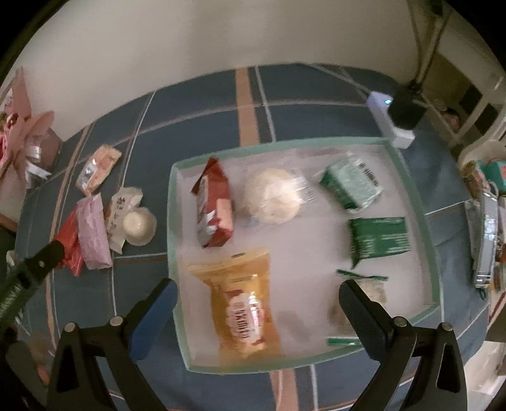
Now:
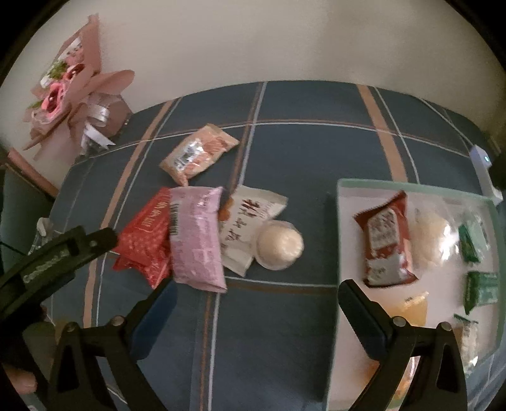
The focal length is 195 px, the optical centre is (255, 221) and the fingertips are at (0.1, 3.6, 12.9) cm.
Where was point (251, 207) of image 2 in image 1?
[121, 202]
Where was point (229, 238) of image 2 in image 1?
[112, 228]
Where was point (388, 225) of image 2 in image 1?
[203, 190]
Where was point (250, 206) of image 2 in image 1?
[120, 202]
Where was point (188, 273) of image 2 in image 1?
[88, 257]
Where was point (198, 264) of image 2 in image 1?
[91, 250]
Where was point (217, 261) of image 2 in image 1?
[104, 246]
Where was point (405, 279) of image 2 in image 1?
[212, 235]
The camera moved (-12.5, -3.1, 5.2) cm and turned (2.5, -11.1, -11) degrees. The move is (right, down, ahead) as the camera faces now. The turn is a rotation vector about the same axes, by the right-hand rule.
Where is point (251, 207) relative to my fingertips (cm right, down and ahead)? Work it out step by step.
Match in image 1: (121, 202)
Lens distortion: too large to triangulate
Depth ≈ 19.5 cm
Right of the camera = (x - centre x) × depth / focal length = (251 - 255) × 19.5 / 195 = -0.4 cm
Down from the camera = (y - centre y) × depth / focal length = (207 - 221) × 19.5 / 195 = -1.4 cm
From the fingertips = (right, down, depth) - fingertips = (-0.4, -1.4, 19.5) - (0.1, 3.6, 12.9) = (-0.5, -5.0, 6.6) cm
If I closed now, would that point be between the fingertips? no
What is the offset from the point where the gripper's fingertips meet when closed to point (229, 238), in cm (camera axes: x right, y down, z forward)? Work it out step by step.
Match in image 1: (112, 228)
Lens distortion: too large to triangulate
Depth ≈ 19.3 cm
Right of the camera = (x - centre x) × depth / focal length = (229 - 255) × 19.3 / 195 = -2.6 cm
Down from the camera = (y - centre y) × depth / focal length = (238 - 221) × 19.3 / 195 = 1.7 cm
From the fingertips = (right, down, depth) - fingertips = (-2.6, 1.7, 19.3) - (0.1, 3.6, 12.9) = (-2.7, -1.9, 6.4) cm
If I closed now, would that point be between the fingertips? no
